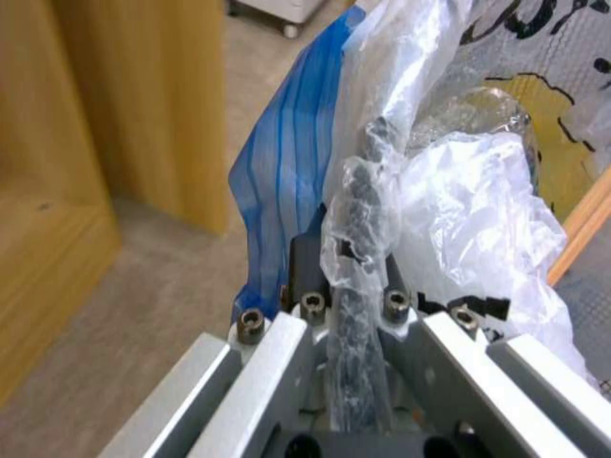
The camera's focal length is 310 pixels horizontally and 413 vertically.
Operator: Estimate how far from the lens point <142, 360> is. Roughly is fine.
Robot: Seen from the camera, point <142, 360> lies at a depth of 47 centimeters.
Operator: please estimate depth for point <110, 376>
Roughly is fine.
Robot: The camera sees point <110, 376> at a depth of 45 centimeters.
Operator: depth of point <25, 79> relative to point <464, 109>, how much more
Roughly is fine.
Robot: The distance from the camera to point <25, 79> exceeds that to point <464, 109> by 30 centimeters.
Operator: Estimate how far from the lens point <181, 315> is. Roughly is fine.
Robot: The photo places point <181, 315> at a depth of 52 centimeters.
